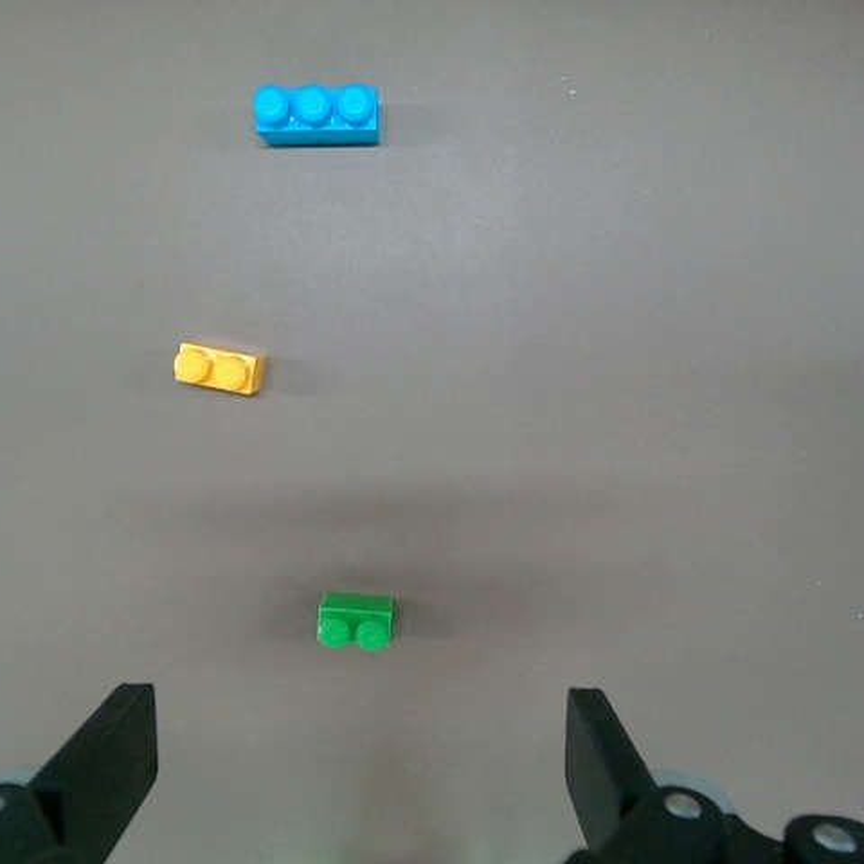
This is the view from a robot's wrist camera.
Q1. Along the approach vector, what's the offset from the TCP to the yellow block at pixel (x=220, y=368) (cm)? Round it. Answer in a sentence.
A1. To be level with the yellow block at pixel (x=220, y=368), the gripper must still advance 40 cm.

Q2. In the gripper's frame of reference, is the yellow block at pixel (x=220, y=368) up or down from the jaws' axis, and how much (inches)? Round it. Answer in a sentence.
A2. The up/down offset of the yellow block at pixel (x=220, y=368) from the tool axis, in the end effector's frame, is 3 in up.

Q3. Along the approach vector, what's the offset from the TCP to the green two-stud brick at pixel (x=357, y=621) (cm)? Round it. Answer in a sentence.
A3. To be level with the green two-stud brick at pixel (x=357, y=621), the gripper must still advance 42 cm.

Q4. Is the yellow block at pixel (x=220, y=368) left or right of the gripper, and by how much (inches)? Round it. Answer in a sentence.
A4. The lateral offset of the yellow block at pixel (x=220, y=368) from the gripper fingertips is 6 in to the left.

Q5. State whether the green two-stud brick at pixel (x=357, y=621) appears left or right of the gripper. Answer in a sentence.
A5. To center on the green two-stud brick at pixel (x=357, y=621), the arm must translate left.

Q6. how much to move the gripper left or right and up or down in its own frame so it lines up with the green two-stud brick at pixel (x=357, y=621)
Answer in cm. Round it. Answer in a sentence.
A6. To center the green two-stud brick at pixel (x=357, y=621) on the tool axis, the gripper moves 3 cm to the left and 13 cm down.

